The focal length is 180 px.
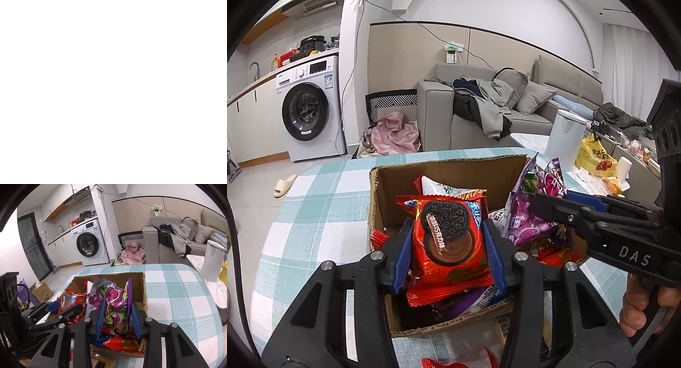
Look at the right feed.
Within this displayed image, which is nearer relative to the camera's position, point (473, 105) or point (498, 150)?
point (498, 150)

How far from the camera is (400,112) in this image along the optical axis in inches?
96.55

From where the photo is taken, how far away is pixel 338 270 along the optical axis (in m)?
0.063

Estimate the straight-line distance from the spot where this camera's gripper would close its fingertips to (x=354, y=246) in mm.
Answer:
250

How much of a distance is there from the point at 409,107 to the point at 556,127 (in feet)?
7.115

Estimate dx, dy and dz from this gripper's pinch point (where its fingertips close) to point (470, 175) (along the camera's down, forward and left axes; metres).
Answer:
(-0.036, 0.158, -0.035)

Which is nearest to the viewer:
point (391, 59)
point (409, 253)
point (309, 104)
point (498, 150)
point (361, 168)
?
point (409, 253)

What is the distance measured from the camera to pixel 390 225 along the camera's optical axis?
11.79 inches

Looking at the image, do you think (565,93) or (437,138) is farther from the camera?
(565,93)

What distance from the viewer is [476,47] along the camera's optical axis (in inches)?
83.75

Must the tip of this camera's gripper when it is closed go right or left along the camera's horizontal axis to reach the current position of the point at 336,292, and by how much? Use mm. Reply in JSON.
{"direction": "left", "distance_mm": 49}

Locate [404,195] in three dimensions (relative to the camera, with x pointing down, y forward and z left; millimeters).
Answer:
(30, 272, 71)

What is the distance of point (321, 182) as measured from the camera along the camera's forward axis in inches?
16.32

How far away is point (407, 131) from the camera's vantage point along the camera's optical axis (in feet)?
7.480

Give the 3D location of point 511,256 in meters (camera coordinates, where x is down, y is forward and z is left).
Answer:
(0.039, 0.075, -0.031)

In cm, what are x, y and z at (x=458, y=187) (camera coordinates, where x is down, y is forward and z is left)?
(1.9, 29.6, -1.7)

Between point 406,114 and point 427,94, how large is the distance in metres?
1.079

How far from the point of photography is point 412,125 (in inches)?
96.47

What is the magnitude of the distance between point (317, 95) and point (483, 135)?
6.394 feet

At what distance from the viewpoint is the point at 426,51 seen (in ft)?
6.812

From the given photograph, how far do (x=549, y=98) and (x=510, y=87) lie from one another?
67.9cm

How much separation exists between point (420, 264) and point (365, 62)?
103.17 inches

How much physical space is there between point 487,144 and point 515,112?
579 mm

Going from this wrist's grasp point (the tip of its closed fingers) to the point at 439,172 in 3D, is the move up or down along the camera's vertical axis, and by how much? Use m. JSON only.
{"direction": "up", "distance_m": 0.040}

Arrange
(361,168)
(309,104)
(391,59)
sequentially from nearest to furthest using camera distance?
1. (361,168)
2. (309,104)
3. (391,59)

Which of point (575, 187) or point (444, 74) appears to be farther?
point (444, 74)

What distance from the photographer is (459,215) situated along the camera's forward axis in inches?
4.38
